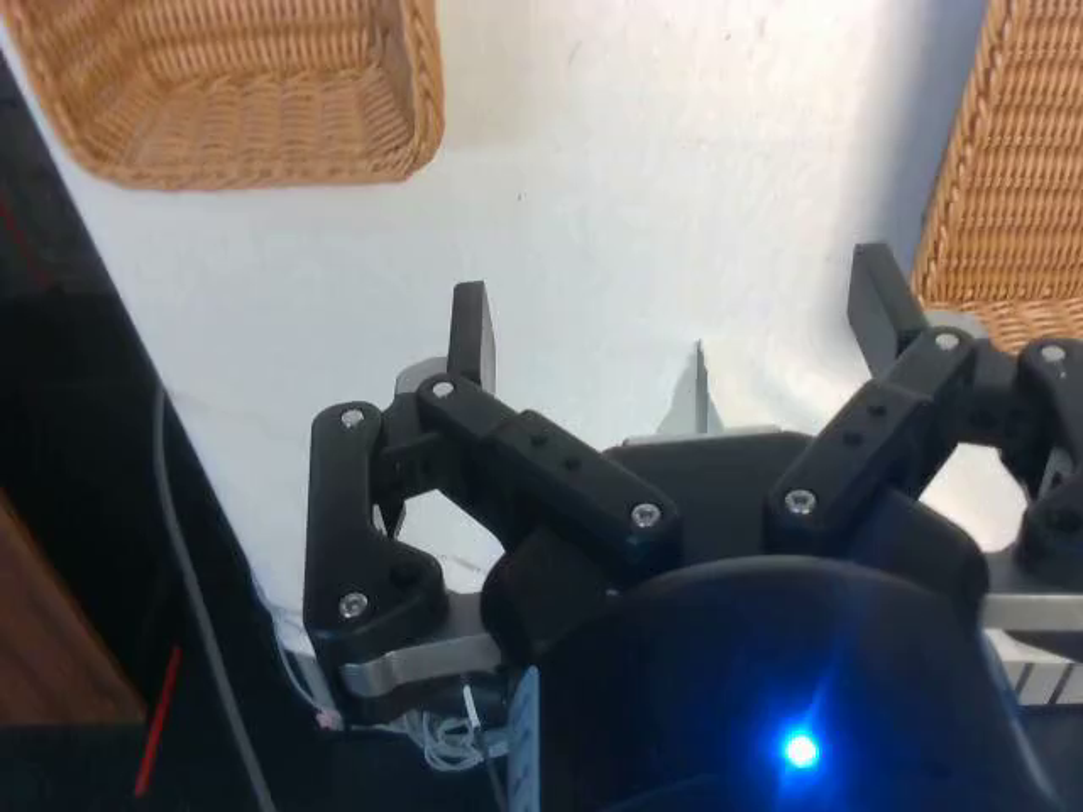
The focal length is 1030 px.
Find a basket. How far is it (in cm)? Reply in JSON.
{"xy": [254, 92], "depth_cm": 55.5}
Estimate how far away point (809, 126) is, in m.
0.583
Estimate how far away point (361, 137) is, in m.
0.535
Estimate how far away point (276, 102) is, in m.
0.552
